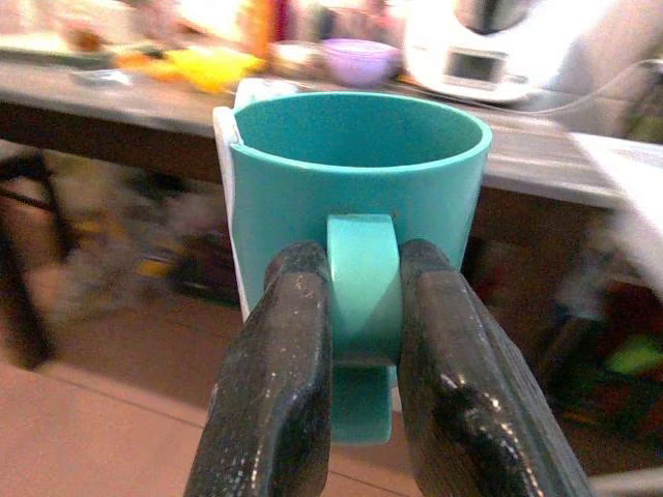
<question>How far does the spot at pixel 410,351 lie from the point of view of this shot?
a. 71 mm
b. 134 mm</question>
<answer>a</answer>
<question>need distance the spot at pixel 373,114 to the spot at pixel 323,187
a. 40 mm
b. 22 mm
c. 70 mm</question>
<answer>c</answer>
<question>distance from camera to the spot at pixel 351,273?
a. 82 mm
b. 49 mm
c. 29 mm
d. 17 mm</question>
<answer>a</answer>
